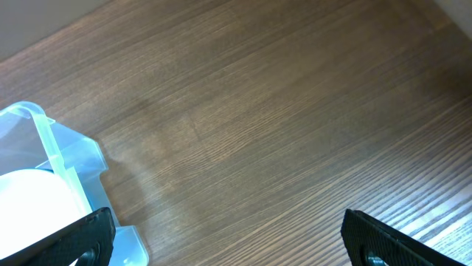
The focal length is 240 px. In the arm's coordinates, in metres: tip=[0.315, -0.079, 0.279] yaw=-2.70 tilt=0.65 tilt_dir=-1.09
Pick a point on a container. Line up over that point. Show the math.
Container: at (28, 137)
Spot straight below the gripper: (241, 194)
Offset right in the picture ≈ -0.301 m
Offset up in the picture ≈ 0.079 m
Picture right, in the arm's axes = (cos(yaw), sin(yaw)) = (cos(-2.70), sin(-2.70)) = (-0.904, -0.427)
Picture up, in the arm's axes = (-sin(yaw), cos(yaw)) = (0.427, -0.904)
Move = offset right × picture right + offset up × picture up = -0.301 × (-0.904, -0.427) + 0.079 × (0.427, -0.904) = (0.306, 0.057) m
Target = tip + move = (0.315, -0.079) + (0.306, 0.057) = (0.621, -0.022) m
Distance to move = √(0.306² + 0.057²) = 0.311 m
Lined up before moving (within 0.02 m)? 0.311 ≥ 0.02, so no
